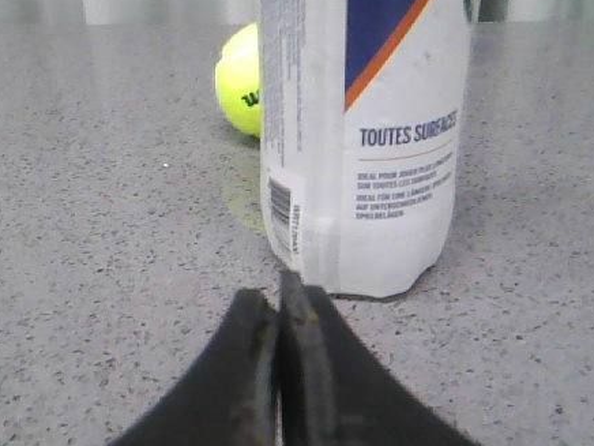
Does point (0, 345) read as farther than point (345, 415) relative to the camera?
Yes

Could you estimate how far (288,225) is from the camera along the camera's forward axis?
242 mm

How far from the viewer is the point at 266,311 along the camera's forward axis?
113 mm

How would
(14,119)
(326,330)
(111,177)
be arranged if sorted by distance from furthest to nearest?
(14,119)
(111,177)
(326,330)

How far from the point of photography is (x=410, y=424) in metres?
0.076

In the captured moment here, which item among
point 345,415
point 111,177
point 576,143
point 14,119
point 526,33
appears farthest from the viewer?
point 526,33

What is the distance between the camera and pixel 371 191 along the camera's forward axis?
0.739 ft

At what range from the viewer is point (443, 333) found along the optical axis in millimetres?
239

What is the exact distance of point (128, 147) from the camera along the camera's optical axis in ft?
1.234

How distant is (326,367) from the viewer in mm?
89

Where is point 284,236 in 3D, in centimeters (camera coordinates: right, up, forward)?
(-0.5, -0.5, 24.7)

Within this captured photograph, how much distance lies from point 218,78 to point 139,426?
0.308 meters

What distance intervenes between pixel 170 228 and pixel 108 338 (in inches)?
2.97

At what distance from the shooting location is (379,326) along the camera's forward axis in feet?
0.792

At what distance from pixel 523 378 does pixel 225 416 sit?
0.547 ft

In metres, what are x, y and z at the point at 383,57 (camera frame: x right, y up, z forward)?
(0.026, 0.050, 0.202)

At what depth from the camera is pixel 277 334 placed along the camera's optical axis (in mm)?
113

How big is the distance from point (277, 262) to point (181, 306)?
45mm

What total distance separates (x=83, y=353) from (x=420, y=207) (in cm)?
12.6

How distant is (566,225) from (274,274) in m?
0.135

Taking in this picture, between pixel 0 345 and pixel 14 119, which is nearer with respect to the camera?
pixel 0 345

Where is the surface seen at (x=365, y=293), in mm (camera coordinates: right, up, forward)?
(26, -26, 252)

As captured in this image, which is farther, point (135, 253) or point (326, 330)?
point (135, 253)
